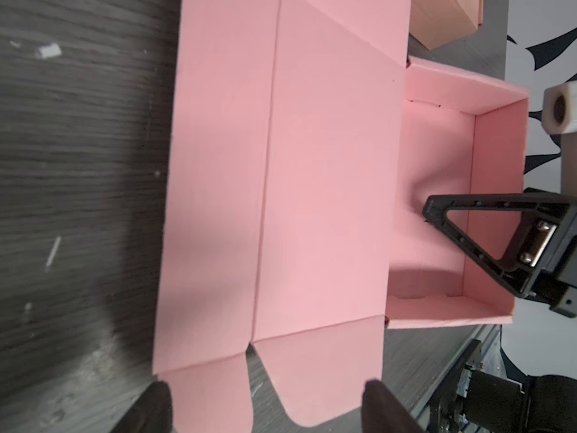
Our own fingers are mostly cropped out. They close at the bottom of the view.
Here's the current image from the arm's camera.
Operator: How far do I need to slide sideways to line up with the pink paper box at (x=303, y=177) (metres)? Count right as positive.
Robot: 0.020
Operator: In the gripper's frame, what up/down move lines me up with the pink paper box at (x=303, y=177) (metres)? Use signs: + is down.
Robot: -0.038
